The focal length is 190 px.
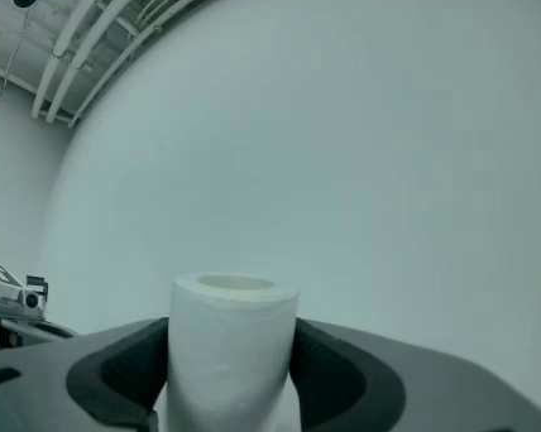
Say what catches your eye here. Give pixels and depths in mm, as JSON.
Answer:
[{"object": "roll", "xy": [230, 363], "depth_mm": 57}]

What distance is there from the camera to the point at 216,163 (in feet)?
0.827

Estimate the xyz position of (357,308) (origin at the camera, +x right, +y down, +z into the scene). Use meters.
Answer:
(0.074, 0.075, 0.146)

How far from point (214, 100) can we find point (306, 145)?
212 mm

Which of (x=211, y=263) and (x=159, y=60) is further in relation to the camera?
(x=159, y=60)

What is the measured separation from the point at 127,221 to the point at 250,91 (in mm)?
327

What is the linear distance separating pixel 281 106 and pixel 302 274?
210 millimetres

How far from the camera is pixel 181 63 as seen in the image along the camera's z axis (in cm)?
44.8

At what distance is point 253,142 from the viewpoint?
23.9 cm

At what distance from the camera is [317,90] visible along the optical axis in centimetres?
22.7

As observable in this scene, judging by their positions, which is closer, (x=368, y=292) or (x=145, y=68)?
(x=368, y=292)

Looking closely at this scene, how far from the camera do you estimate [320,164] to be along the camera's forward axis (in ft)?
0.645

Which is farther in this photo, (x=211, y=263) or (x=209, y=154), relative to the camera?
(x=209, y=154)

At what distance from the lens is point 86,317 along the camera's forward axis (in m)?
0.282

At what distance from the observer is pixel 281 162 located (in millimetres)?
214

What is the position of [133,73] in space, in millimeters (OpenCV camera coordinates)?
(-690, -793, 728)

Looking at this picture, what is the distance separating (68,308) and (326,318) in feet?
2.278

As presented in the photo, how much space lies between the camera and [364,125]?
19.1cm
